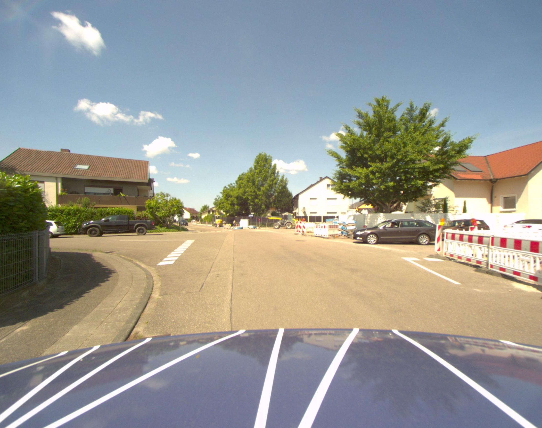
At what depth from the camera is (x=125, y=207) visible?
30.9 metres

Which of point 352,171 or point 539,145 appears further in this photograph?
point 539,145

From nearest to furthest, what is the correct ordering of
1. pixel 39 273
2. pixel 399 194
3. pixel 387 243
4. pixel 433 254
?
pixel 39 273, pixel 433 254, pixel 387 243, pixel 399 194

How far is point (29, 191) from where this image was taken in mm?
5318

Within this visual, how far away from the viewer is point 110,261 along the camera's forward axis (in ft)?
30.6

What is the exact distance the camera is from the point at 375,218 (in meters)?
17.0

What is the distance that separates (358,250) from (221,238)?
35.6 feet

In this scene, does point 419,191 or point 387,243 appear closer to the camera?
point 387,243

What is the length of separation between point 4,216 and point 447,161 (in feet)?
68.3

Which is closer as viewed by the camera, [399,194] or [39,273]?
[39,273]

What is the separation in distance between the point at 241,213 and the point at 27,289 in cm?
4186

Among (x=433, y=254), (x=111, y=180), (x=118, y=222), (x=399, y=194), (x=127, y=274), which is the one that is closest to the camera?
(x=127, y=274)

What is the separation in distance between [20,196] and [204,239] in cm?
1226

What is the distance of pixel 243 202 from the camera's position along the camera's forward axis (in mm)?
47332

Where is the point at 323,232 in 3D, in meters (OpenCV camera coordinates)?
(4.45, 1.58, 18.09)

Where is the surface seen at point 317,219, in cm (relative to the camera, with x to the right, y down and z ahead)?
(846, 100, 3920)

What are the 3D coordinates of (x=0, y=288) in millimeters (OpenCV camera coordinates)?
(-4821, 1339, 4189)

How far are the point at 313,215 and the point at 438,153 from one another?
28.9 meters

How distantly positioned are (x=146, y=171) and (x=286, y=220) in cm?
2172

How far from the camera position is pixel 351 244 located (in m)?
13.6

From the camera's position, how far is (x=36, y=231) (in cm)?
497

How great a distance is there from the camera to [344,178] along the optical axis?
19.9 m

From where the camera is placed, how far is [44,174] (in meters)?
26.4
